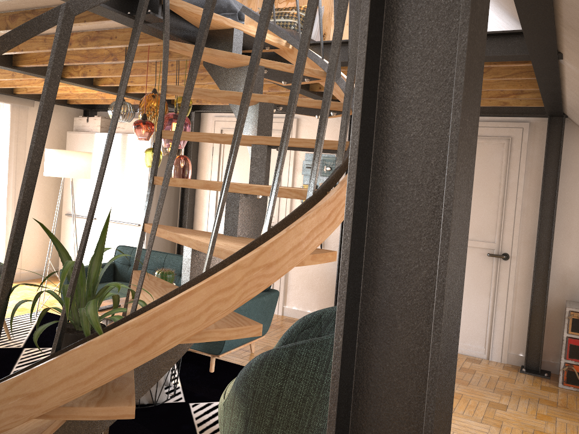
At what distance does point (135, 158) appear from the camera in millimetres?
6529

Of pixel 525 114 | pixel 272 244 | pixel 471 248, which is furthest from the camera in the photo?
pixel 471 248

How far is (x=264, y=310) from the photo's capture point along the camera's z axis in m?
4.63

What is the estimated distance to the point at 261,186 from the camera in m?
2.22

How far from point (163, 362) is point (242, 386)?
0.55m

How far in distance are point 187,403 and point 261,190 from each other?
2132 millimetres

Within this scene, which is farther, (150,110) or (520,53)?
(150,110)

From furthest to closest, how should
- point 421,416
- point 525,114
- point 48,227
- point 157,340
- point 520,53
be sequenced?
1. point 48,227
2. point 525,114
3. point 520,53
4. point 157,340
5. point 421,416

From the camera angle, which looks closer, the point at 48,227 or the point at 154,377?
the point at 154,377

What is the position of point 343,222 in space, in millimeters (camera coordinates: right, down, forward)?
(580, 58, 5780)

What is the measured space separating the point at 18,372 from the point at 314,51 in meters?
2.60

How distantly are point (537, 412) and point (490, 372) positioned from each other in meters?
0.82

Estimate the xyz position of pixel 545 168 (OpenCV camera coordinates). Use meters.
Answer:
(2.34, -0.44, 4.86)

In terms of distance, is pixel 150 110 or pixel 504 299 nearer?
pixel 150 110

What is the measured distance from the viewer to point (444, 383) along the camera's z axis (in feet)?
2.28

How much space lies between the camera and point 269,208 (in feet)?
6.08

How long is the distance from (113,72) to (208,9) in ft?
10.8

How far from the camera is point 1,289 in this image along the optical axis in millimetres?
1592

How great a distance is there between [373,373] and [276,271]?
1.05 m

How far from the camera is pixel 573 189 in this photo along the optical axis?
483cm

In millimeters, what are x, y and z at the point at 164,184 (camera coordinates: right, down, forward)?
(-385, -100, 1636)

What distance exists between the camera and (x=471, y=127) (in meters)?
0.69

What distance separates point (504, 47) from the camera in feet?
9.58
